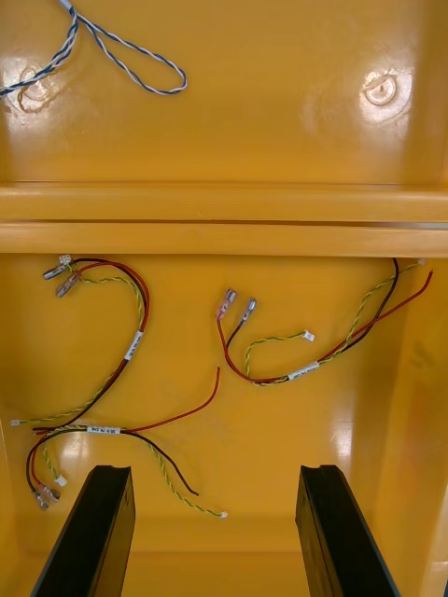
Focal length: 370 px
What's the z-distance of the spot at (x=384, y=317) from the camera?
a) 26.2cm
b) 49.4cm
a
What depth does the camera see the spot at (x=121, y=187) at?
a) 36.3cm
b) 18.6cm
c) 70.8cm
b
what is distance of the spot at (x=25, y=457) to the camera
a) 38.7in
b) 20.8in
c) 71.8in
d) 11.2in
d
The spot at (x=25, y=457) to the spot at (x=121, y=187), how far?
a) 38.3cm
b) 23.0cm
b
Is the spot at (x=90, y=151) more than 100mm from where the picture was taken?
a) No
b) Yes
b
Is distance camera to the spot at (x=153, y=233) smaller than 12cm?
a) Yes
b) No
b
